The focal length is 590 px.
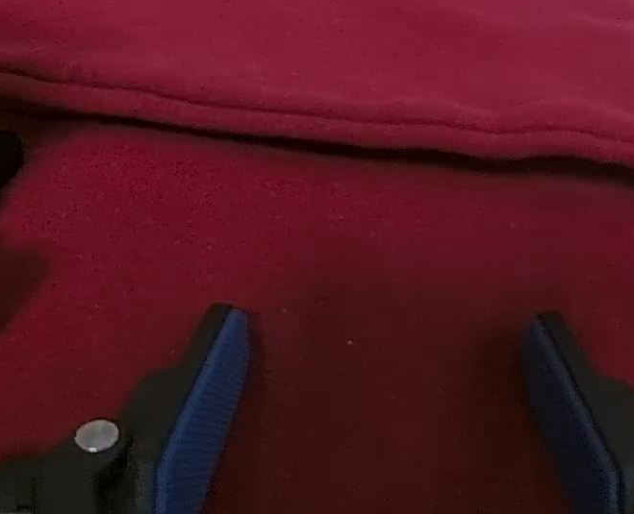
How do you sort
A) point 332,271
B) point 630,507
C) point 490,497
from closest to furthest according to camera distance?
1. point 630,507
2. point 490,497
3. point 332,271

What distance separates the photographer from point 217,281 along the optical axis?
0.409ft

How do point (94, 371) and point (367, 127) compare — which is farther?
point (367, 127)

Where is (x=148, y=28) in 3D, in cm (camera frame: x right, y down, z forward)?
(-5.4, -6.9, 16.8)

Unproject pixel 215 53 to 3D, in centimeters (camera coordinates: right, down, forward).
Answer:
(-2.9, -5.6, 15.7)

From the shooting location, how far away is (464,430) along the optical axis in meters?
0.106

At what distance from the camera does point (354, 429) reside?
0.350ft

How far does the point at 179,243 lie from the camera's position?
130 mm

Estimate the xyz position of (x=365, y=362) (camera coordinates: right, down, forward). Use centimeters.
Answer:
(0.9, 2.1, 11.5)

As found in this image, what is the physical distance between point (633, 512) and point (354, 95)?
0.111m

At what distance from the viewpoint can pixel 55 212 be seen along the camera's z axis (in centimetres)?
13.3

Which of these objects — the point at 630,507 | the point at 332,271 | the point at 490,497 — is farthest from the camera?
the point at 332,271

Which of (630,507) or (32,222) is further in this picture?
(32,222)

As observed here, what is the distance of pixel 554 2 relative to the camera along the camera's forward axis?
19.9 cm

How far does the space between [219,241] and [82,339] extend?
3.8cm

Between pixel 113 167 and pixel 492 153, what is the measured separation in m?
0.093

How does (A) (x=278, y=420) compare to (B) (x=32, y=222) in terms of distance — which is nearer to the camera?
(A) (x=278, y=420)

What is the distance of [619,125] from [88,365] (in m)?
0.131

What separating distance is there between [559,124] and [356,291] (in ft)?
0.204

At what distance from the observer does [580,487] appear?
0.259 feet

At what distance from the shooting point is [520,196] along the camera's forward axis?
14.0 cm

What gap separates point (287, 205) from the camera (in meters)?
0.138

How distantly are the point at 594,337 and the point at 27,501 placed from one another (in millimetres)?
110
